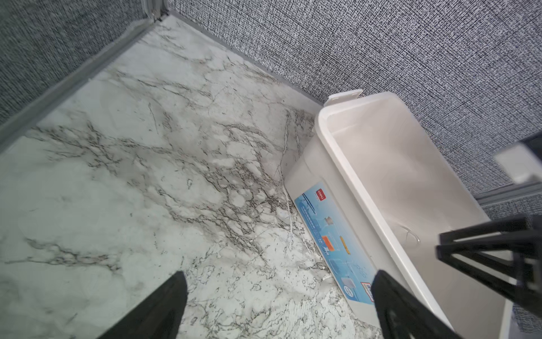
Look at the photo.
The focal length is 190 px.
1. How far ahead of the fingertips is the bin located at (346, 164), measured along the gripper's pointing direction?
5.5 inches
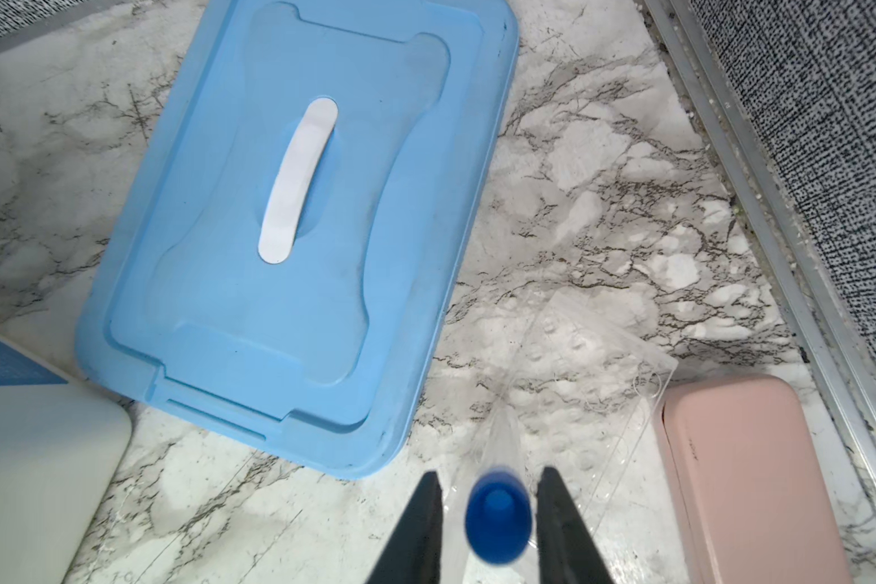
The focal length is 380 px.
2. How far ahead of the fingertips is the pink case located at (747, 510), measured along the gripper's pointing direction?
2.4 inches
